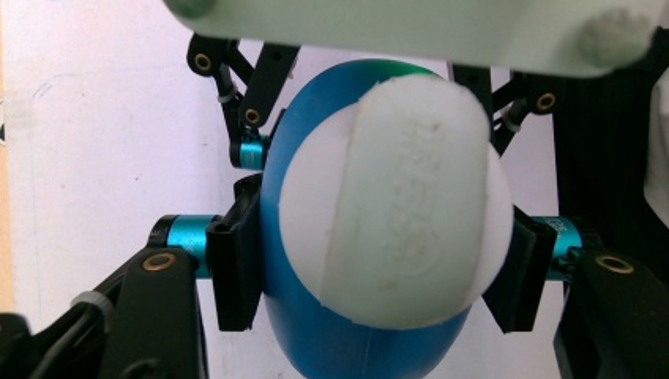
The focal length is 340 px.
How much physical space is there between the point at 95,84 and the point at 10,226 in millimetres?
156

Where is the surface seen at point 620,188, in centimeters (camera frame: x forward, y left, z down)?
(38.2, -32.2, -0.1)

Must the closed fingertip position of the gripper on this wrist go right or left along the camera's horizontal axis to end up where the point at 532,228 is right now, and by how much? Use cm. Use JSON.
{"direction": "right", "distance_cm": 3.7}

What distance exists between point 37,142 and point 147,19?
0.510ft

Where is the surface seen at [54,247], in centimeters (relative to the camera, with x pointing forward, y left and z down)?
(31.8, 26.2, 5.4)

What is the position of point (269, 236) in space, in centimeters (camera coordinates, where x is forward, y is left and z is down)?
(8.7, 1.7, 1.2)

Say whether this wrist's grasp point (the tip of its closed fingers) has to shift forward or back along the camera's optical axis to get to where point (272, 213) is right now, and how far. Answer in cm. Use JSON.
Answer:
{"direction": "back", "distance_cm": 2.8}

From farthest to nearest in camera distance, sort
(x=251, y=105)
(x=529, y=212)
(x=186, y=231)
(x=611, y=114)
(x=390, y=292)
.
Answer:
1. (x=611, y=114)
2. (x=529, y=212)
3. (x=251, y=105)
4. (x=186, y=231)
5. (x=390, y=292)

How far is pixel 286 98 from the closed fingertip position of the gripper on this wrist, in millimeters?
221

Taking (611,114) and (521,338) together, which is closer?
(521,338)

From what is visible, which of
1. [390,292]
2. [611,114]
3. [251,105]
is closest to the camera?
[390,292]

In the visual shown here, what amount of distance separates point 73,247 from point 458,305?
14.57 inches

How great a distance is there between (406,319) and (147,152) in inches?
12.54

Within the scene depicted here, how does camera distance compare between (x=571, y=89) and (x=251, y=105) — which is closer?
(x=251, y=105)

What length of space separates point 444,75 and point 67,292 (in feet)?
1.31

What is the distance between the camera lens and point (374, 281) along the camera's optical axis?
0.199 feet

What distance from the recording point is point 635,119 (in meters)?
0.37

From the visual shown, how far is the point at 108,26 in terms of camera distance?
1.036 ft

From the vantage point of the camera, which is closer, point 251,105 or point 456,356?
point 251,105

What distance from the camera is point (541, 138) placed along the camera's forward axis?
0.989 ft

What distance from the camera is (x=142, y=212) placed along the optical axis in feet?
1.03

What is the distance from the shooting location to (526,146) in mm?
302

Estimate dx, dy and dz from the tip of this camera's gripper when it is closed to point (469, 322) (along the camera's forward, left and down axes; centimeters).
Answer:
(19.0, -11.0, 11.1)

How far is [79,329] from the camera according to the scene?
62mm

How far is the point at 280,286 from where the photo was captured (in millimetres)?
85

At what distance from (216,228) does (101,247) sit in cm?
30.7

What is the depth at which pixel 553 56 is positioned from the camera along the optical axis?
5.7cm
